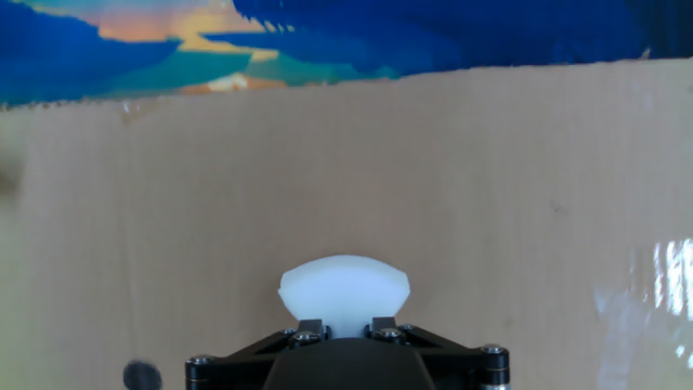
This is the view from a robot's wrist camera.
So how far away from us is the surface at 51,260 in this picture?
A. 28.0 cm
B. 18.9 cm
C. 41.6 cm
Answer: A
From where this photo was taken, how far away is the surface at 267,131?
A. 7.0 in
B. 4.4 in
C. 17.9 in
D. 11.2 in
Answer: D
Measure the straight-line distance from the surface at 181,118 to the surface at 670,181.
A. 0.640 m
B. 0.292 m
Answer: B
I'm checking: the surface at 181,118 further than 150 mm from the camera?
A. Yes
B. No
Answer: A
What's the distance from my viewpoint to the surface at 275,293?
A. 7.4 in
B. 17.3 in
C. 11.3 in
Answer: C
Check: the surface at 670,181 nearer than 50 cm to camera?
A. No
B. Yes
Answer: B
